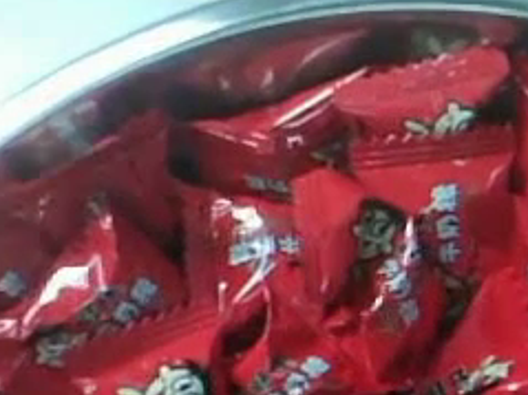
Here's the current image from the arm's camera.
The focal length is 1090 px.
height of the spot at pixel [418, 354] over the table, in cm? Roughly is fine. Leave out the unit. 2
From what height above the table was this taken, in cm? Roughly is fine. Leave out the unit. 20
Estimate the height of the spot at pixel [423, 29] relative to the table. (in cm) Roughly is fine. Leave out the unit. 3
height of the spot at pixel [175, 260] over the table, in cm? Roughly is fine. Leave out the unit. 2
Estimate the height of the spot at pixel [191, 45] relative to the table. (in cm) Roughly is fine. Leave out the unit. 4
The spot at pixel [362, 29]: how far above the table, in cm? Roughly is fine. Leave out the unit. 3
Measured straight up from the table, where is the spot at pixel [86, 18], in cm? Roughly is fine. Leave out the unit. 0
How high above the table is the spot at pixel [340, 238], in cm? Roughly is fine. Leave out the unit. 3
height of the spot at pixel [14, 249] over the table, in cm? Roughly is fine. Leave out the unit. 3
